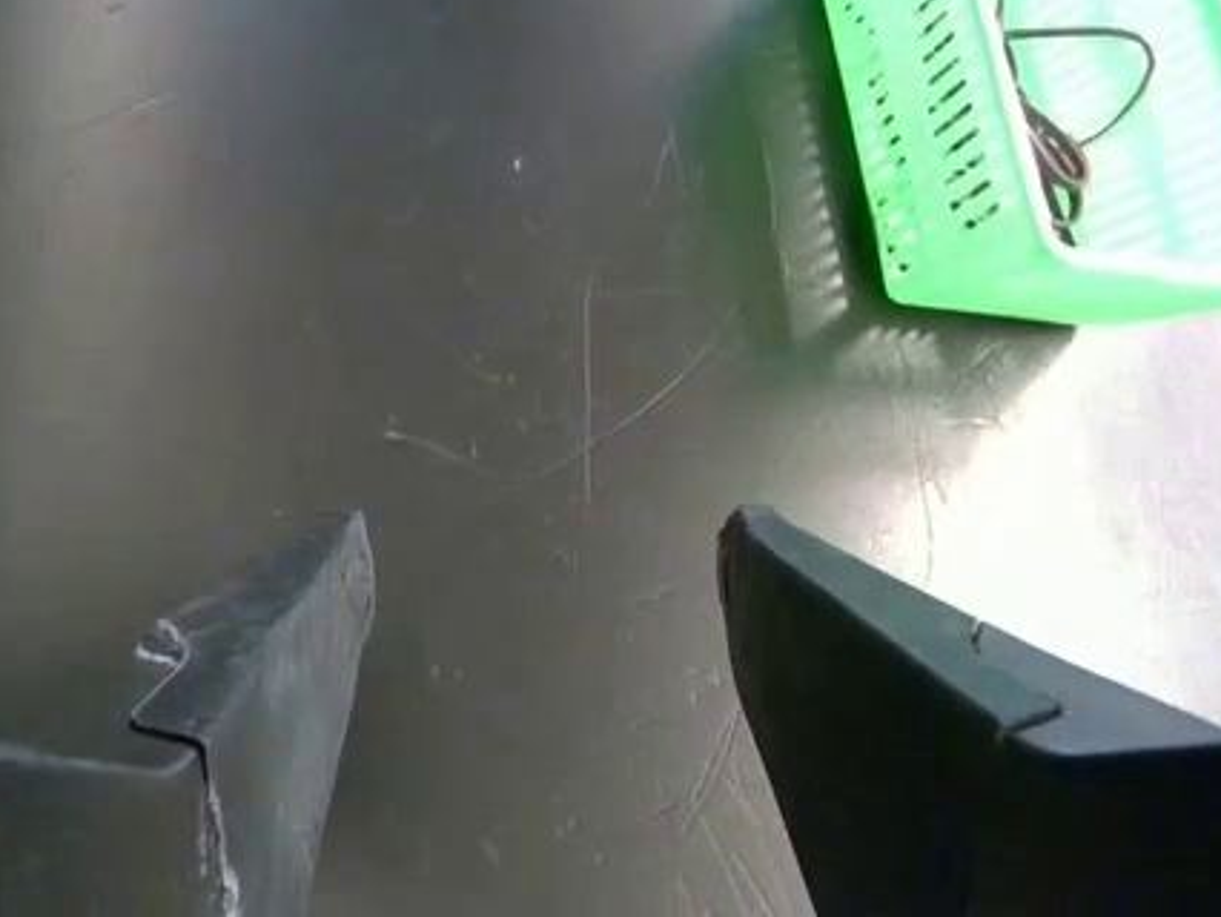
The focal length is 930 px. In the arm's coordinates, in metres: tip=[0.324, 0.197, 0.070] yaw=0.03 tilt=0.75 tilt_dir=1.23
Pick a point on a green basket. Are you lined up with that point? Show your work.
Green basket: at (1193, 239)
Spot straight below the gripper: (395, 626)
Gap right in the image ≈ 0.231 m
Gap up in the image ≈ 0.116 m
Image right, in the arm's axes = (cos(yaw), sin(yaw)) = (cos(0.03), sin(0.03)) = (1.000, 0.030)
Image up, in the arm's axes = (-sin(yaw), cos(yaw)) = (-0.030, 1.000)
Move = gap right · image right + gap up · image up = 0.231 · (1.000, 0.030) + 0.116 · (-0.030, 1.000) = (0.228, 0.123) m
Target = tip + move = (0.324, 0.197) + (0.228, 0.123) = (0.552, 0.320) m
Distance to move = √(0.228² + 0.123²) = 0.259 m
Lined up (within 0.02 m)? 0.259 ≥ 0.02, so no
